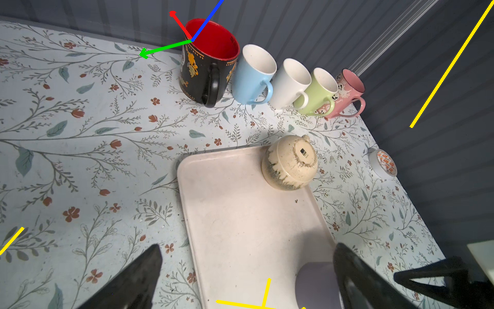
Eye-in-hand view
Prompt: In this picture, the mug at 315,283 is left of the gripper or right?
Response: Right

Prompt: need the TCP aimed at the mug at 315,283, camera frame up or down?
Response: Down

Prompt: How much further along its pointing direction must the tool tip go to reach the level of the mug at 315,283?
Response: ~86 mm

